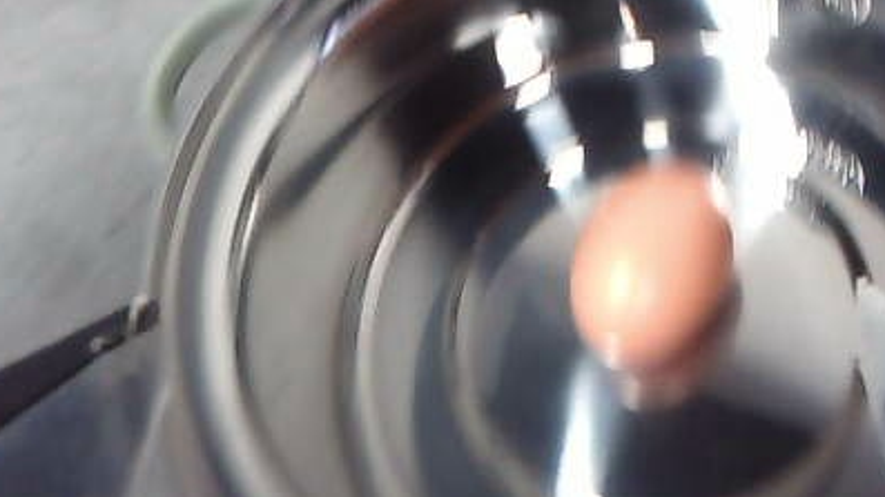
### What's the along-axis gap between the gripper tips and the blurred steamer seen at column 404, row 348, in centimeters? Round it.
16 cm

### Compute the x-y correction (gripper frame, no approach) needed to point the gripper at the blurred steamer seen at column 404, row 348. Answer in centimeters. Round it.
Left by 4 cm / down by 11 cm

